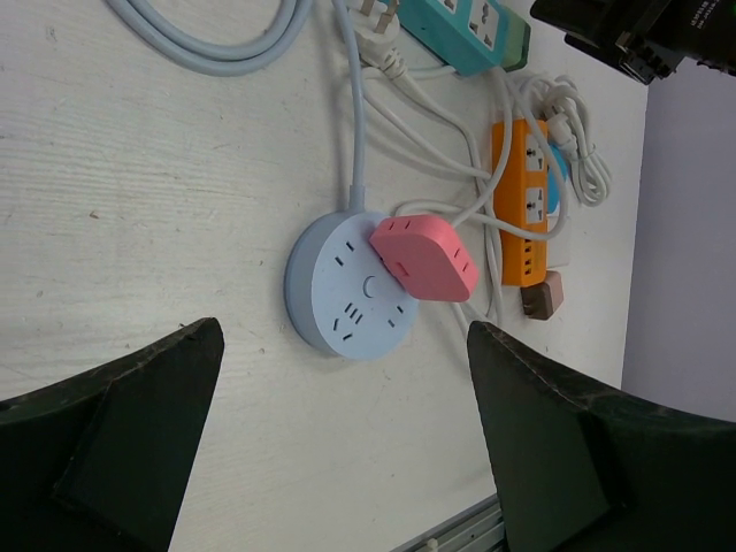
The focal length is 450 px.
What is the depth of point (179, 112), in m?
0.239
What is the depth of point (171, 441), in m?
0.112
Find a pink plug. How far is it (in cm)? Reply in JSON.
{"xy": [420, 247], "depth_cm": 26.9}
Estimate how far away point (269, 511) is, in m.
0.300
